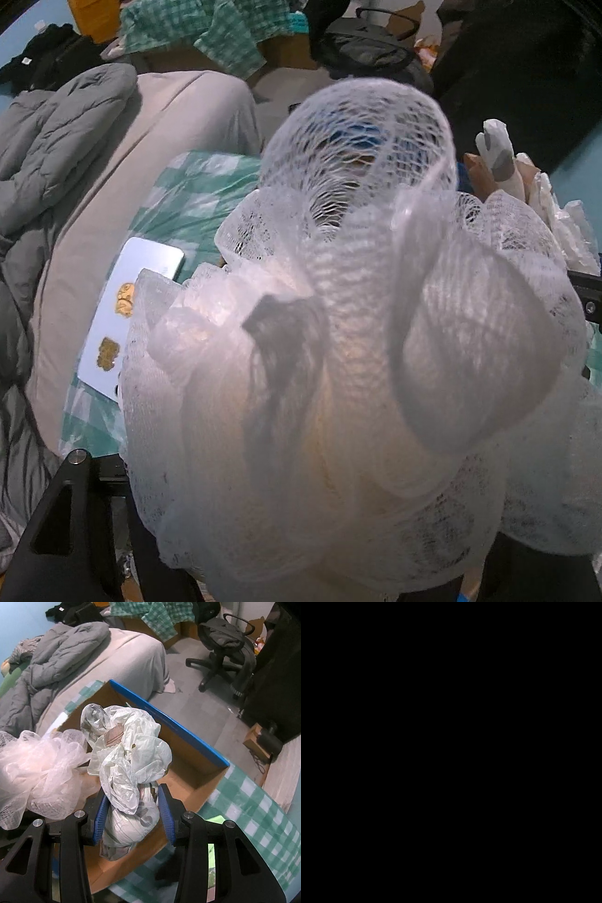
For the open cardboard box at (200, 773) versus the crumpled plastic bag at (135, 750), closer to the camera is the crumpled plastic bag.
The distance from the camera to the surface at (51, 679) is 0.588 metres.
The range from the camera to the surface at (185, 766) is 0.262 metres.
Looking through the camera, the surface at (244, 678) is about 0.757 metres away.
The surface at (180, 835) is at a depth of 0.065 metres.
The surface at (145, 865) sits 0.219 metres from the camera.
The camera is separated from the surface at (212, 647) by 0.684 metres.
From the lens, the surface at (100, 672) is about 0.689 metres away.
